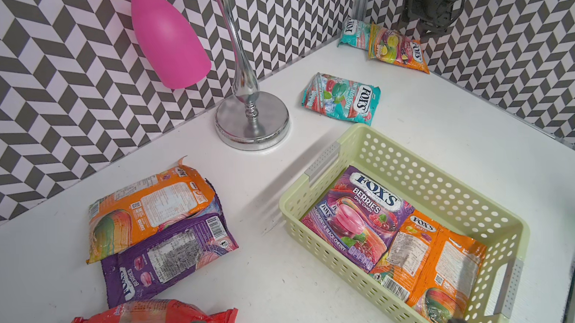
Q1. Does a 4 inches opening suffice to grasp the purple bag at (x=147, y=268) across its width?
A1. yes

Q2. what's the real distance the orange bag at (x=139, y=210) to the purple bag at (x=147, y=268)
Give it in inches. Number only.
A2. 3.0

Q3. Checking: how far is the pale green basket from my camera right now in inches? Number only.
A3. 15.8

